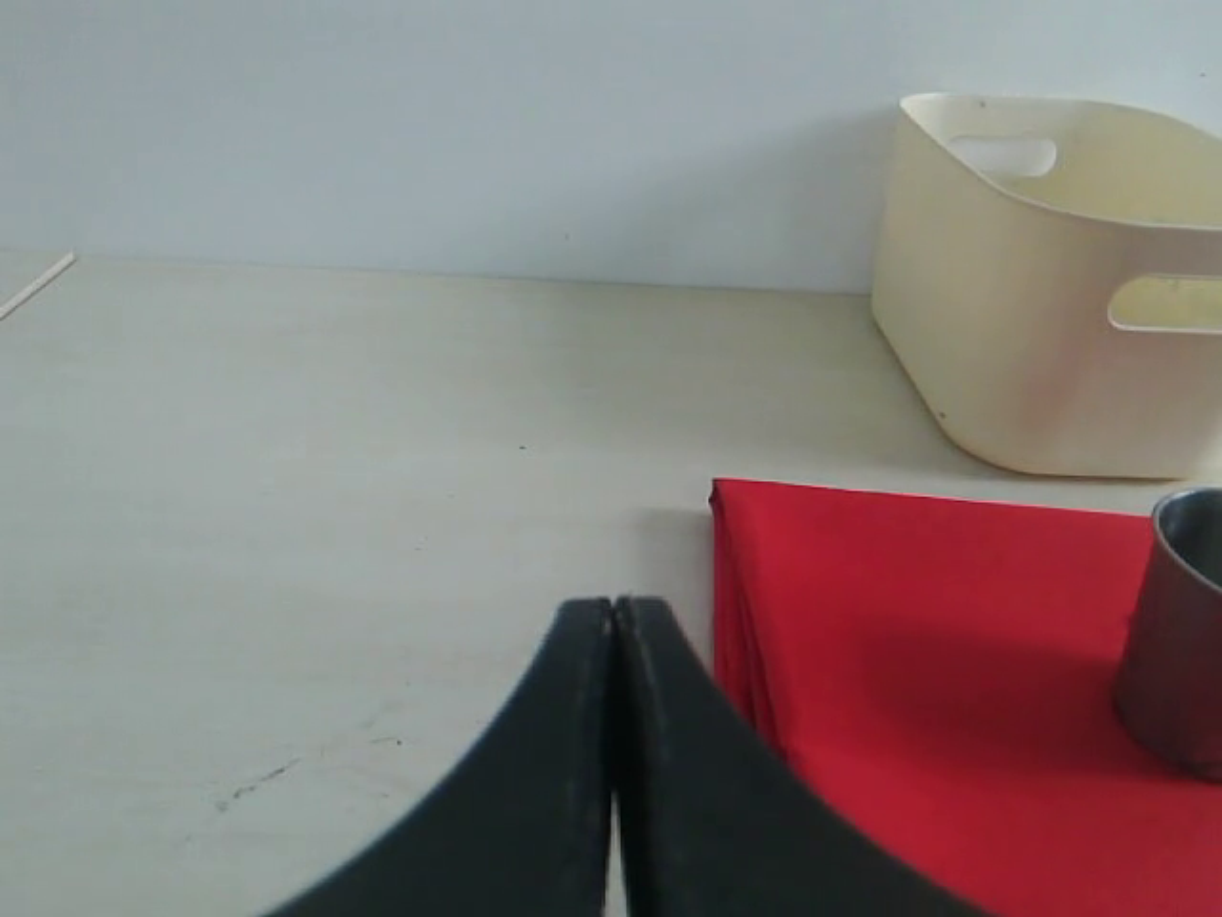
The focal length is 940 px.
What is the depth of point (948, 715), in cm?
32.5
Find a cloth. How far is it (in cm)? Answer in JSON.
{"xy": [919, 648], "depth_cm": 35.0}
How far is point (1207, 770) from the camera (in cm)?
30.8
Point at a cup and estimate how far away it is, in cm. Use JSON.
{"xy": [1169, 679], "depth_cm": 30.6}
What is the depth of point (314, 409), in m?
0.515
